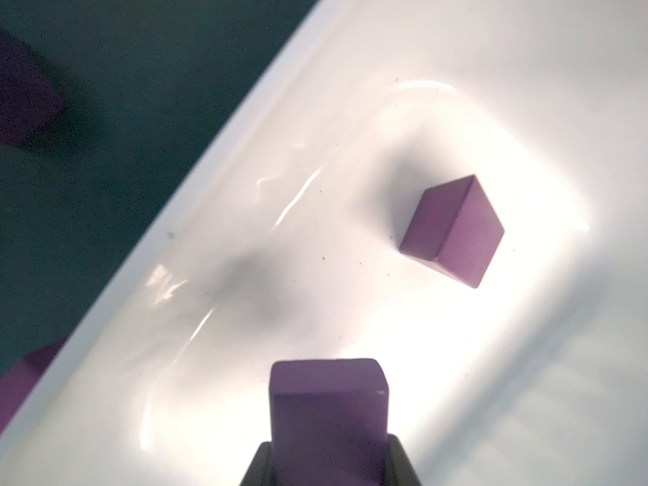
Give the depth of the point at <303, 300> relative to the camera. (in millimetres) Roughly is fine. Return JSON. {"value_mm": 141}
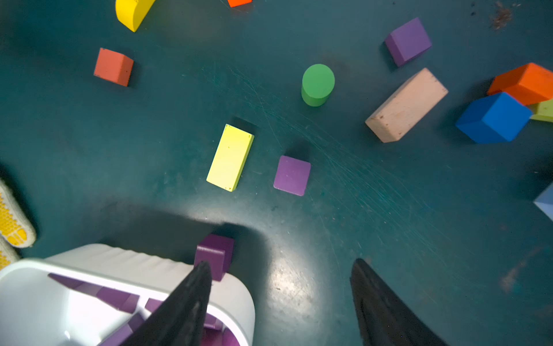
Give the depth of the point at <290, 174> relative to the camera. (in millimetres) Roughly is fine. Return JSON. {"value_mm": 181}
